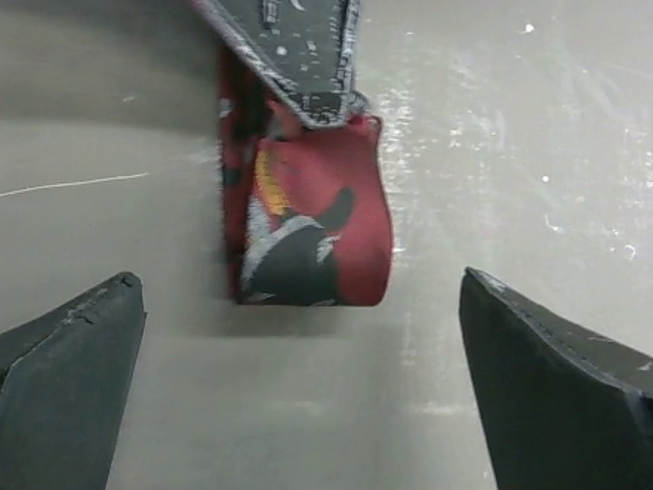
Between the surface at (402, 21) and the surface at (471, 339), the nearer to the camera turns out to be the surface at (471, 339).
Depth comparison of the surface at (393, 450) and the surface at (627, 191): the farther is the surface at (627, 191).
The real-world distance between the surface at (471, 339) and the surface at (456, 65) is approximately 0.100m.
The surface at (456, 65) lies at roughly 0.196m from the camera.
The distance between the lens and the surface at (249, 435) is 0.167m.
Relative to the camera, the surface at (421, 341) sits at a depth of 0.181m.
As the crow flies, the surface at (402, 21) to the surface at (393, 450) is 0.138m.
